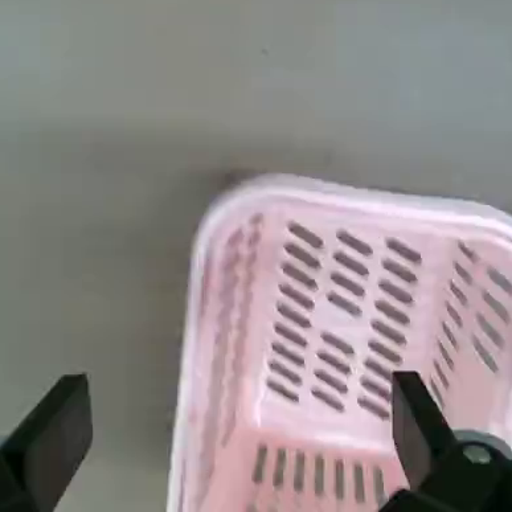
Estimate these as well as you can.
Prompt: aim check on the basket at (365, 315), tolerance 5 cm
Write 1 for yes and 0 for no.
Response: 0

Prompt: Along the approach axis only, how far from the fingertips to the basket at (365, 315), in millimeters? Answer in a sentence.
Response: To be level with the basket at (365, 315), the gripper must still advance 276 mm.

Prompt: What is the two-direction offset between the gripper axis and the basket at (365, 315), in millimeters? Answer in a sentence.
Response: It's 86 mm to the right and 80 mm down in the gripper's frame.

